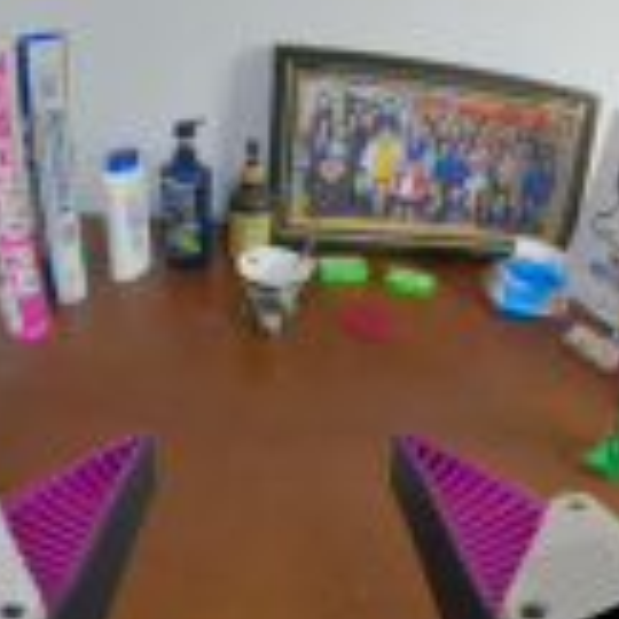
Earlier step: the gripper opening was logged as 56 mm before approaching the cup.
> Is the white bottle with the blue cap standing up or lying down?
Standing upright
> Camera-to-darker bottle at 249,203 range? Tell me briefly.
Its depth is about 76.2 centimetres.
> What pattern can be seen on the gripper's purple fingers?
The purple fingers have a row of parallel ribs or slats.
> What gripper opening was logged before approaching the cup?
56 mm
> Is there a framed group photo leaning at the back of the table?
Yes, a framed picture of a group of people is at the back of the table.
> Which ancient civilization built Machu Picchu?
Machu Picchu was built by the Inca civilization in the 15th century.
> what depth is the table at 266,472 at
Tell me briefly.
52.8 centimetres, roughly.
